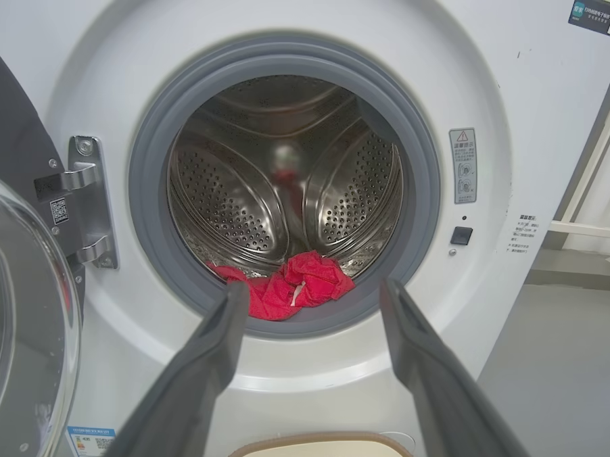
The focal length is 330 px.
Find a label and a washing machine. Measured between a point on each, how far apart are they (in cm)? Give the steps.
Label: at (462, 136), depth: about 33.2 cm
Washing machine: at (209, 132), depth: about 63.8 cm
Gap across the image: about 37.8 cm
Depth gap = 63.8 - 33.2 = 30.6 cm
Total distance = sqrt(gap across the image^2 + depth gap^2) = sqrt(37.8^2 + 30.6^2) = 48.6 cm
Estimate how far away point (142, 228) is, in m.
0.34
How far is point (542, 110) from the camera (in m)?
0.31
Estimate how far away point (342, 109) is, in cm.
60.3
